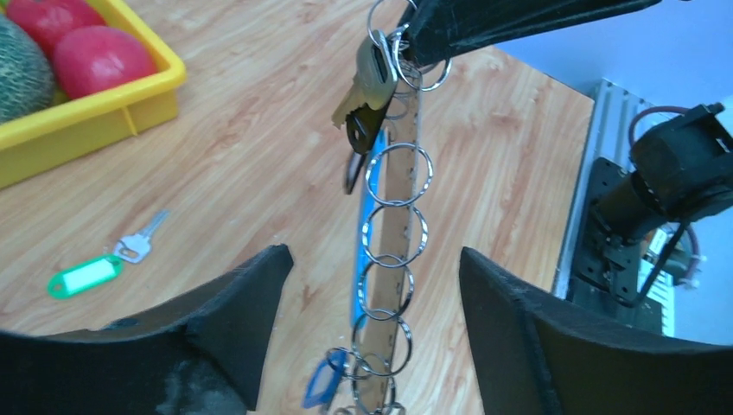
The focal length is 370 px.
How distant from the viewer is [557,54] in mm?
629

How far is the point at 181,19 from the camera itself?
1.501ft

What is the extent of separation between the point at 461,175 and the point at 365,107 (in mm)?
308

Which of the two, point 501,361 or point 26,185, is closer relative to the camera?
point 501,361

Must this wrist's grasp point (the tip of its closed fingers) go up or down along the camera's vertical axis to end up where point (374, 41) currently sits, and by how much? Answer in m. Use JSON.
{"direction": "up", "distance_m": 0.075}

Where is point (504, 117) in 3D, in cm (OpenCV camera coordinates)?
(17.8, -12.8, 50.7)

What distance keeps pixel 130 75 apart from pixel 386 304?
0.317 m

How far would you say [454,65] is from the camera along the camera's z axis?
543 millimetres

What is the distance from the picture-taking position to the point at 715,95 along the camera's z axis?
22.58 inches

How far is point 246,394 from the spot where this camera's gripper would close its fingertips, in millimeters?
65

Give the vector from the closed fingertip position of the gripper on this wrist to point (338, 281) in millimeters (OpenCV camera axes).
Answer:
(-29, 44, 179)

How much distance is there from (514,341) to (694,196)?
342 mm

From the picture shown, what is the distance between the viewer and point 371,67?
0.130 m

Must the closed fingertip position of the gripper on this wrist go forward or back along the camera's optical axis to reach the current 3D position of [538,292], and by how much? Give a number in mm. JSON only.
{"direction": "back", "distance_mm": 44}

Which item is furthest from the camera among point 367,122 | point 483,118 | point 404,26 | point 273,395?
point 483,118

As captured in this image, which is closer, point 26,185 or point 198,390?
point 198,390

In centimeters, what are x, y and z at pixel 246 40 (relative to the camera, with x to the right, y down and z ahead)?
(-15.9, -21.5, 46.6)

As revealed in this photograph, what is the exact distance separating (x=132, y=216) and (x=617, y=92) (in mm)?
705

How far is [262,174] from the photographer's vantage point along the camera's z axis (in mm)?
368

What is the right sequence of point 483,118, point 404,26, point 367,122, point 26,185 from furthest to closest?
point 483,118 → point 26,185 → point 367,122 → point 404,26

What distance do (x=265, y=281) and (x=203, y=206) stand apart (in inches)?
9.52

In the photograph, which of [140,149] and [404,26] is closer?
[404,26]

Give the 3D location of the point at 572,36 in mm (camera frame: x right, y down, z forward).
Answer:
(324, -284, 602)

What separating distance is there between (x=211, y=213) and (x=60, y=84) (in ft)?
0.529

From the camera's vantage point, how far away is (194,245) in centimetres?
31.4

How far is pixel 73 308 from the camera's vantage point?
10.60 inches

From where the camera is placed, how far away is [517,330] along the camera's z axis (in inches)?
3.55
